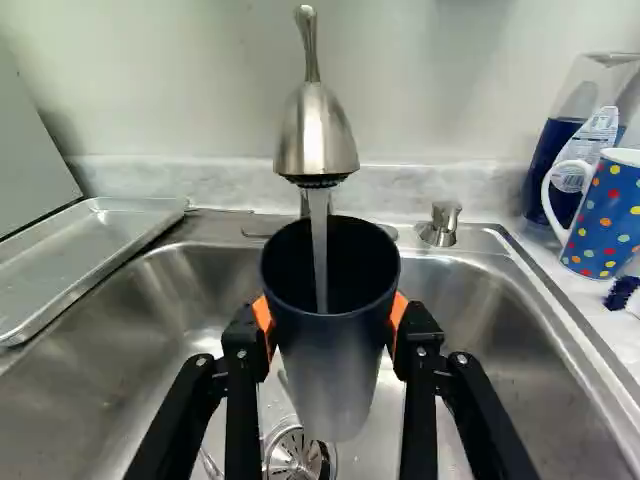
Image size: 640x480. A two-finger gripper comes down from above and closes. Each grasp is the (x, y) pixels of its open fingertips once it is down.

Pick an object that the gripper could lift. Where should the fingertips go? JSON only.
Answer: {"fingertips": [[416, 216], [469, 228]]}

